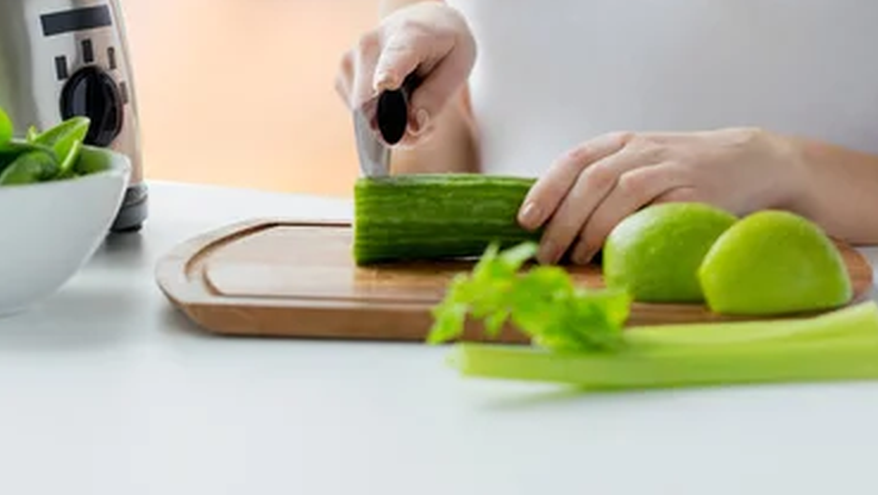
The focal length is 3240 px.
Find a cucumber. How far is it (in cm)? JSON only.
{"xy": [434, 215], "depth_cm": 162.9}
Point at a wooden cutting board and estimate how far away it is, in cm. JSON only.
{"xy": [341, 291], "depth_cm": 156.9}
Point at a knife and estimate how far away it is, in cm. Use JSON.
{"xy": [386, 129], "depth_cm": 174.4}
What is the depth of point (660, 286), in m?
1.552
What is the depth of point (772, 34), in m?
1.961
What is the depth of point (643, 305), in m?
1.547
